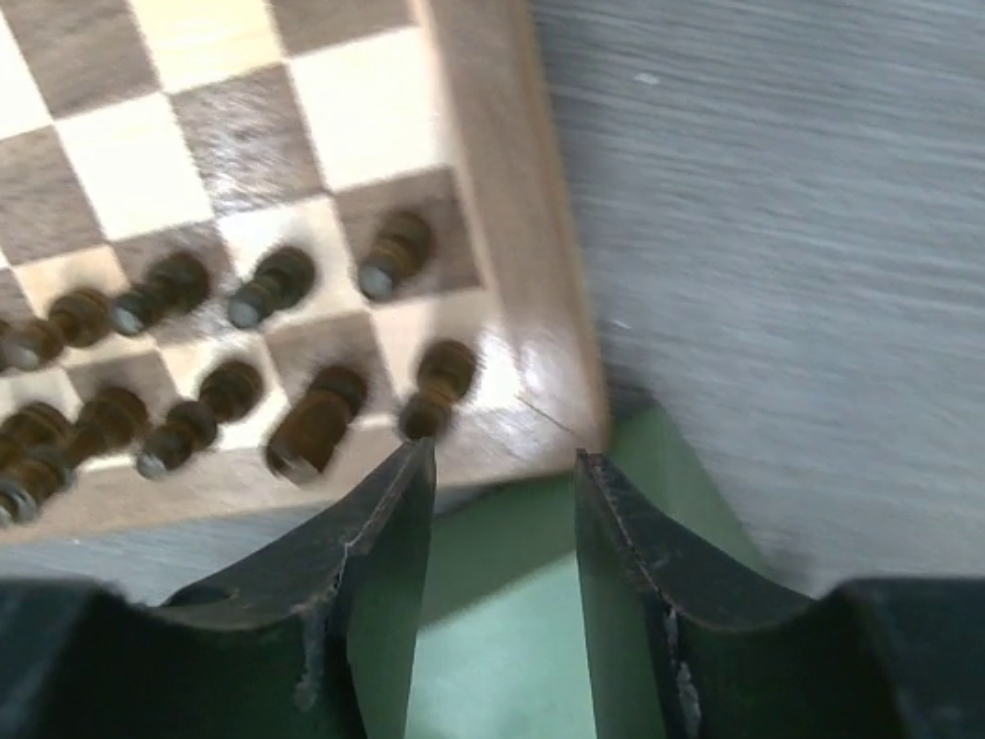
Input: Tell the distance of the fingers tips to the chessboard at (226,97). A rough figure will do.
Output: 10 centimeters
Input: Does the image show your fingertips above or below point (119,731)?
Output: above
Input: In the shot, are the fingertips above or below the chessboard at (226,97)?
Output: below
